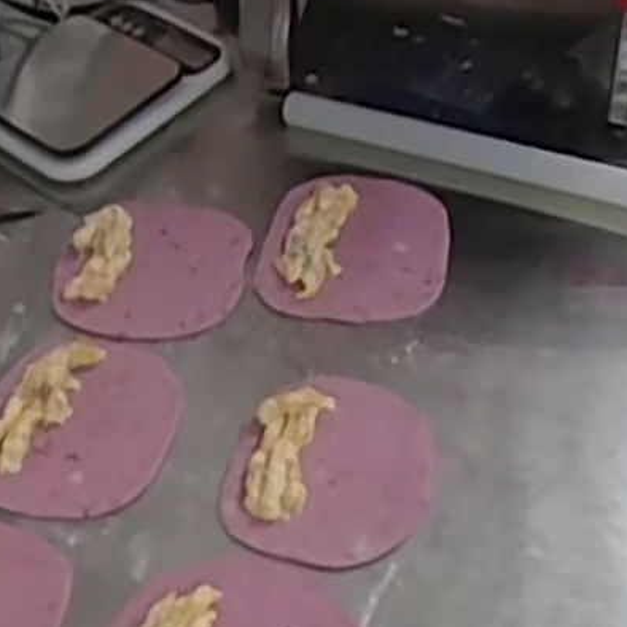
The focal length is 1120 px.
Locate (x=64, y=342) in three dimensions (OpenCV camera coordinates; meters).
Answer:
(-0.174, 0.021, 0.790)

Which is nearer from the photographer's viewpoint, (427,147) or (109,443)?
(109,443)

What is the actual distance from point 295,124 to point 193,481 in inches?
13.60

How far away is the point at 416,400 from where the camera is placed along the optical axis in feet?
2.416

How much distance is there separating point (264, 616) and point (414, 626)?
88 mm

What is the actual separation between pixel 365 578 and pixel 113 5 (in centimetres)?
58.8

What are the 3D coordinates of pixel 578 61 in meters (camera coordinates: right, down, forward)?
(0.211, -0.200, 0.908)

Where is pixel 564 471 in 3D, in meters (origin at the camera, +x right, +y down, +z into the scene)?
(0.159, 0.100, 0.704)

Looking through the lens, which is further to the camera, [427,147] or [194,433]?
[427,147]

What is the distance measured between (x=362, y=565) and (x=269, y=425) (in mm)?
113

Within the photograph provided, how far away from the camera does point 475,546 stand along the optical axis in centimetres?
67.1

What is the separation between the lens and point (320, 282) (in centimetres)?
80.3

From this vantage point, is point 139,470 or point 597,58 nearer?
point 139,470

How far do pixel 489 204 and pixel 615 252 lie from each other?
0.105m

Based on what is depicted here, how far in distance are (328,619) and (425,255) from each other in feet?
0.967

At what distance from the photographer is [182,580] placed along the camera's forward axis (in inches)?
26.31

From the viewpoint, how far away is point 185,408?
0.748 m

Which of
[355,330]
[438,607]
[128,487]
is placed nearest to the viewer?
[438,607]

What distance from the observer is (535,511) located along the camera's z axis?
68.5 centimetres

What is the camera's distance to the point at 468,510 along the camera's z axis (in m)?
0.690

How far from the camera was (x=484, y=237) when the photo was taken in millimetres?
919

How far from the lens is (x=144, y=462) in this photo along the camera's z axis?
2.377 feet

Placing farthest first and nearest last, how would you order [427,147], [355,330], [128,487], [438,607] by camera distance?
[427,147] > [355,330] > [128,487] > [438,607]
